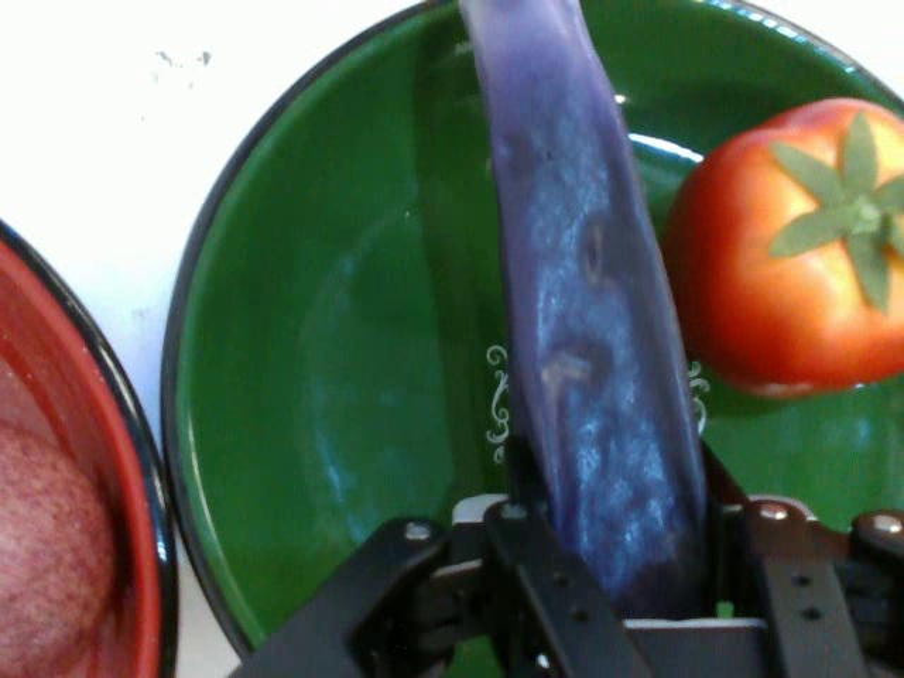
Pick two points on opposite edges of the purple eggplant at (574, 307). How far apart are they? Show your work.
Actual span ~ 3.2 cm
Edges: (507, 319), (668, 292)
Span in pixels = sqrt((668 - 507)**2 + (319 - 292)**2) = 163 px
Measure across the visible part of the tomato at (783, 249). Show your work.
Actual span ~ 6.8 cm
Edges: (783, 115), (783, 396)
Span in pixels = 396 - 115 = 281 px
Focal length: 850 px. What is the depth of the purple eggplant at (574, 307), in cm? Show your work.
Distance = focal length * actual span / span in pixels = 850 * 3.2 / 163 = 16.7 cm
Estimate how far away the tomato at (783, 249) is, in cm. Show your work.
Distance = focal length * actual span / span in pixels = 850 * 6.8 / 281 = 20.6 cm
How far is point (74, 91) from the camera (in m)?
0.249
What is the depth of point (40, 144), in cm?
24.4
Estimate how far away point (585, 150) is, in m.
0.174
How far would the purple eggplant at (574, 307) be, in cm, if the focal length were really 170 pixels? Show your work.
Distance = focal length * actual span / span in pixels = 170 * 3.2 / 163 = 3.3 cm
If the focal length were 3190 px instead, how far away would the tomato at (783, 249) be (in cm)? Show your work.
Distance = focal length * actual span / span in pixels = 3190 * 6.8 / 281 = 77.2 cm
